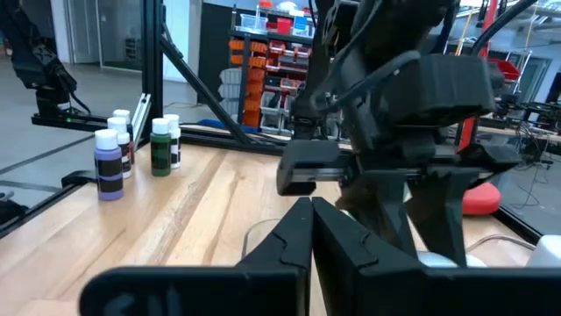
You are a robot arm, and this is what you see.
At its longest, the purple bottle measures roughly 10.2 centimeters.
